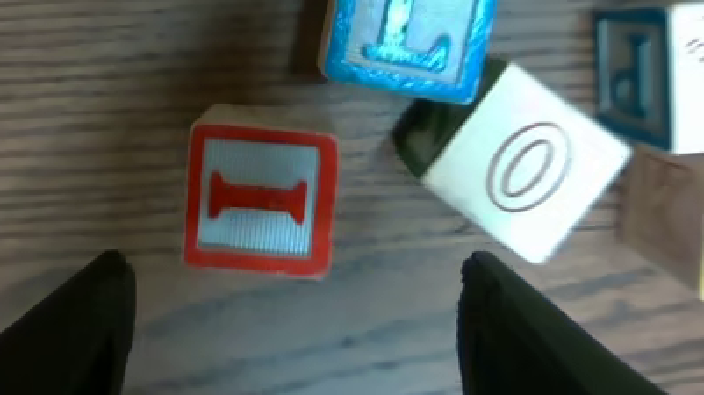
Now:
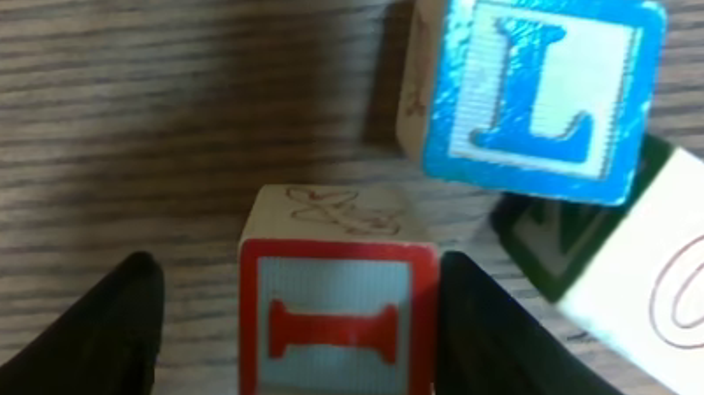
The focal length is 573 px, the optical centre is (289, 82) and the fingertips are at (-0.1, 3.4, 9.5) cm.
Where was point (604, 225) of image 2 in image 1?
[459, 120]
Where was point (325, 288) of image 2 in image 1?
[254, 165]
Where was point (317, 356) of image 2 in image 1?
[245, 217]
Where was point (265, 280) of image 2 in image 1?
[209, 156]
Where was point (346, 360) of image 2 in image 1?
[267, 221]
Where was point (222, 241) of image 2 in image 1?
[176, 149]
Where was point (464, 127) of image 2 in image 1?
[356, 42]
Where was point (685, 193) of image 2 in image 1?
[516, 96]
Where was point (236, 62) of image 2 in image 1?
[191, 3]
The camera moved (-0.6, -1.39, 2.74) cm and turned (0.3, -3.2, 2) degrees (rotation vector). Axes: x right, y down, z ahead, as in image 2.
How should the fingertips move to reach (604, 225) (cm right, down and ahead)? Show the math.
In image 1: (459, 120)
Lens distortion: small
Without the rotation = (459, 120) rotated by (-0.3, 3.2, -2) degrees = (496, 117)
Parallax in x = 496 - 604 = -108 px
Pixels from centre = 496 - 289 = 207 px
Depth = (focal length * move right - pixels from centre * move ahead) / parallax = (573 * (-0.6) - 207 * 2.74) / (-108) = (-343.8 - 567.18) / (-108) = -910.98 / (-108) = 8.4 cm
Right of the camera = (x - centre x) * depth / focal length = (604 - 289) * 8.4 / 573 = 4.6 cm
Down from the camera = (y - centre y) * depth / focal length = (225 - 82) * 8.4 / 573 = 2.1 cm
Offset = (right, down, depth) - fingertips = (4.6, 2.1, 8.4) - (-0.1, 3.4, 9.5) = (4.7, -1.3, -1.1) cm
Between the fingers? maybe
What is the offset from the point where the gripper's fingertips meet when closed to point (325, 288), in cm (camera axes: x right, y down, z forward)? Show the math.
In image 1: (254, 165)
Lens distortion: small
Without the rotation = (254, 165) rotated by (-0.3, 3.2, -2) degrees = (289, 169)
Parallax in y = 169 - 288 = -119 px
Pixels from centre = 169 - 82 = 87 px
Depth = (focal length * move down - pixels from centre * move ahead) / parallax = (573 * (-1.39) - 87 * 2.74) / (-119) = (-796.47 - 238.38) / (-119) = -1034.85 / (-119) = 8.7 cm
Right of the camera = (x - centre x) * depth / focal length = (325 - 289) * 8.7 / 573 = 0.5 cm
Down from the camera = (y - centre y) * depth / focal length = (288 - 82) * 8.7 / 573 = 3.1 cm
Offset = (right, down, depth) - fingertips = (0.5, 3.1, 8.7) - (-0.1, 3.4, 9.5) = (0.6, -0.3, -0.8) cm
Between the fingers? yes
